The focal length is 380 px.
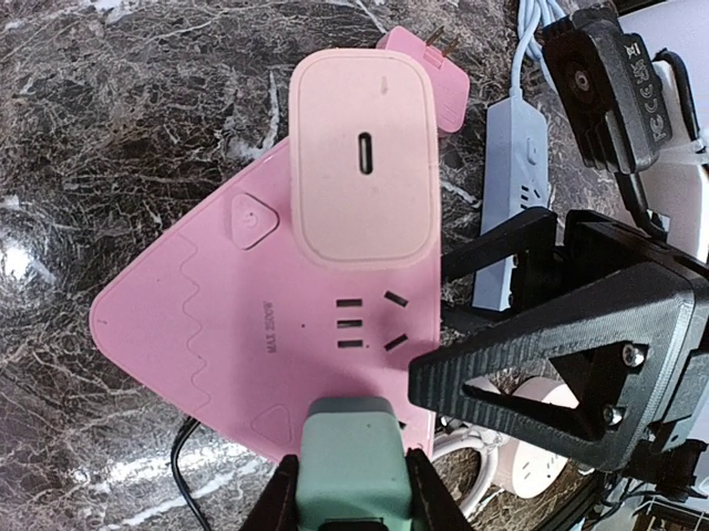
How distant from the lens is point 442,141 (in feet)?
0.75

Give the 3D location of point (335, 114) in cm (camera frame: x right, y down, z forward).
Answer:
(-0.2, -2.8, 6.5)

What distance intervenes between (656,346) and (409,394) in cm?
7.2

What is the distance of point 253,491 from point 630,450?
0.572 ft

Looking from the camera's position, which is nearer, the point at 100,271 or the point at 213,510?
the point at 100,271

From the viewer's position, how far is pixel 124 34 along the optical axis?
13.9cm

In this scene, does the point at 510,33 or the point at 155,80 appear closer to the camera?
the point at 155,80

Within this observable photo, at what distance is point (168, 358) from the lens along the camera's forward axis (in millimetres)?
108

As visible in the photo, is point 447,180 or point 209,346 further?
point 447,180

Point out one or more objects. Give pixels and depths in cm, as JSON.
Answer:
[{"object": "green plug", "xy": [351, 444], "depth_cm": 8.4}, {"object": "pink socket", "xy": [222, 332], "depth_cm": 10.8}, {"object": "pink charger", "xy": [361, 156], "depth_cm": 6.6}]

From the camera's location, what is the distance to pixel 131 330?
0.346ft

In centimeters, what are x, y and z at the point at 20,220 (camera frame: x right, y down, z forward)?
(-14.2, -2.0, 12.3)

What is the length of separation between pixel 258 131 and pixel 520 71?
238mm

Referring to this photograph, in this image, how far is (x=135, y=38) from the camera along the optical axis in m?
0.14

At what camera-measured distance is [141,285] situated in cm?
10.4

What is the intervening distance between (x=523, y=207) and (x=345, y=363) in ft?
0.57

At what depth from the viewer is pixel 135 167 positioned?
14.8 centimetres

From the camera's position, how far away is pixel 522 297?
0.15 metres
